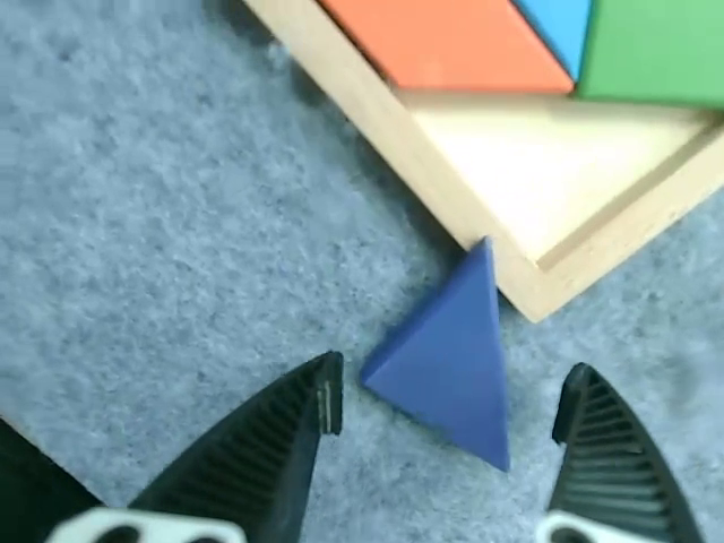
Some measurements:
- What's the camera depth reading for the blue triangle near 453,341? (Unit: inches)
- Roughly 4.5 inches.
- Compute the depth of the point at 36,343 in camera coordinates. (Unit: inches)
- Roughly 5.2 inches.
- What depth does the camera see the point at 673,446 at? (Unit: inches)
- Roughly 5.4 inches.
